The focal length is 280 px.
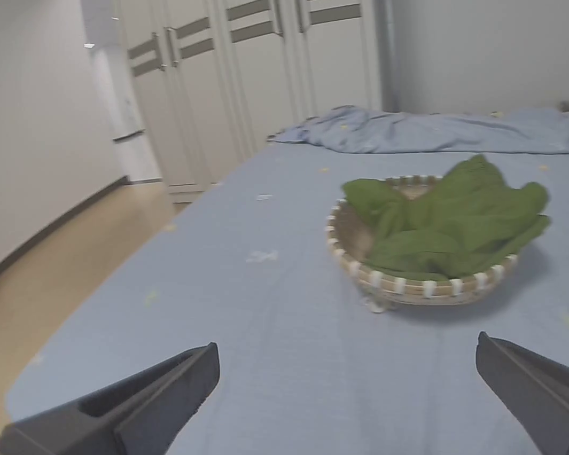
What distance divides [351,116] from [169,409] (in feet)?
3.595

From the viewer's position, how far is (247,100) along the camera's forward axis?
57.81 inches

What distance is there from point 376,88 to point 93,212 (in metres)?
2.944

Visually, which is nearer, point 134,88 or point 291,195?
point 291,195

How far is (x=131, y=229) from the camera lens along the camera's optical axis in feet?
6.994

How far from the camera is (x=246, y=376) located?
0.297 metres

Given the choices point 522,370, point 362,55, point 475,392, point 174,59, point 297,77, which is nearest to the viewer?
point 522,370

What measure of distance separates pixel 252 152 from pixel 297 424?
156.2 centimetres

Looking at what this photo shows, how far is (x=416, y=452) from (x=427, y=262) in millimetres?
184

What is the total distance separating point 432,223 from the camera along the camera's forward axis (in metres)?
0.342

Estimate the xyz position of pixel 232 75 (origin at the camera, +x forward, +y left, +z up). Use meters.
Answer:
(1.416, 0.314, 0.824)

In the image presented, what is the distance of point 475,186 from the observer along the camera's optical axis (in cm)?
32.1

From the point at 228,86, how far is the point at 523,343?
1649mm

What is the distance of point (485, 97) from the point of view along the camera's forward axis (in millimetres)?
1348

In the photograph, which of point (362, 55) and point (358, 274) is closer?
point (358, 274)

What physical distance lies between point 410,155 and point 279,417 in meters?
0.739

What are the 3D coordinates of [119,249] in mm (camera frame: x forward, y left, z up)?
(1910, 1194, -167)

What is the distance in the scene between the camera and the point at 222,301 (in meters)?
0.413

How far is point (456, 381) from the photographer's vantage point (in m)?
0.220

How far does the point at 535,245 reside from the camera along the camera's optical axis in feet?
1.047

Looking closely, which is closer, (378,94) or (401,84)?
(378,94)

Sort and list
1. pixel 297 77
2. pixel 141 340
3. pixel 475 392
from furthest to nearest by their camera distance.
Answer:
1. pixel 297 77
2. pixel 141 340
3. pixel 475 392

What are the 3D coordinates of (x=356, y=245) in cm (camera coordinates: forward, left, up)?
(41.8, -11.0, -2.8)
